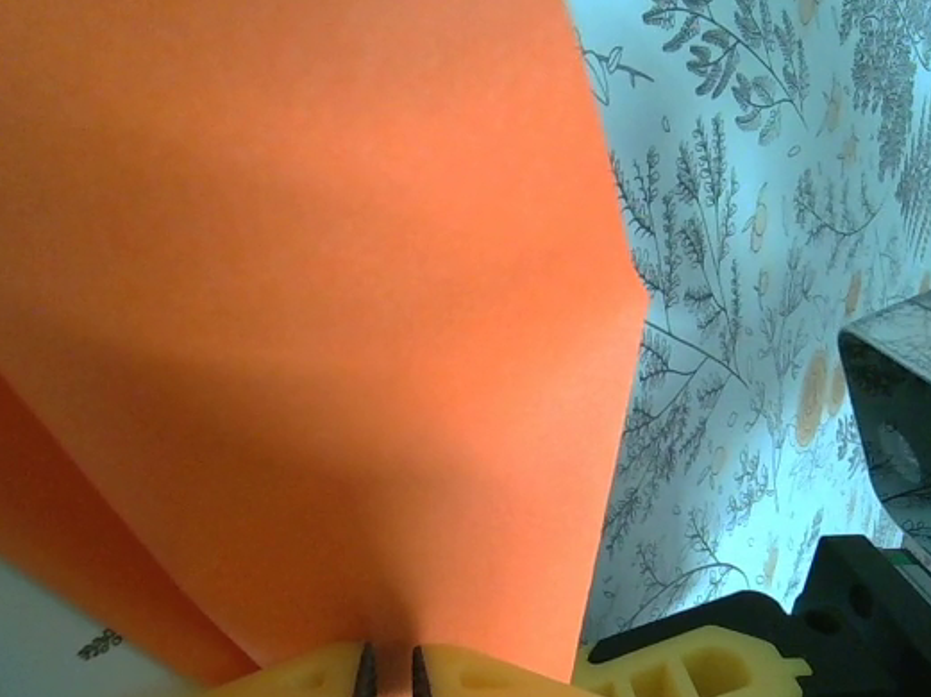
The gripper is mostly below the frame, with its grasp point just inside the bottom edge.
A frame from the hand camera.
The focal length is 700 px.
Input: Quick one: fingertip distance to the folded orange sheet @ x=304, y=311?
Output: 0.050m
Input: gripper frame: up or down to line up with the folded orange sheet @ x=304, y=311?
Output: up
